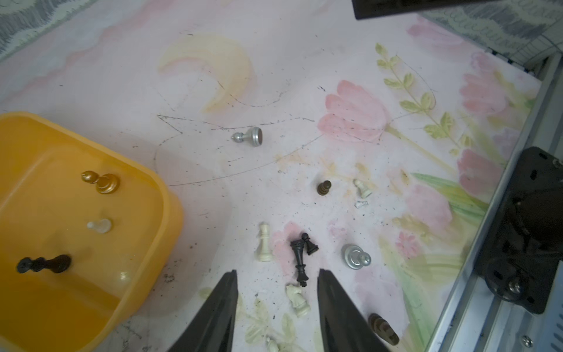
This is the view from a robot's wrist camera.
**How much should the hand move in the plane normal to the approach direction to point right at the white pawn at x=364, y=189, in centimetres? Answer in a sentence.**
Go 11.6 cm to the right and 5.2 cm down.

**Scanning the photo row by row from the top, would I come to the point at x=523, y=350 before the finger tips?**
No.

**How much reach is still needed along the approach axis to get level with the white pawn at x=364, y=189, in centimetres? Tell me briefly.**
16.1 cm along the approach axis.

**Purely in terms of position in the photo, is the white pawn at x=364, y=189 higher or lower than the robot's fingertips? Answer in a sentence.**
The white pawn at x=364, y=189 is higher in the photo.

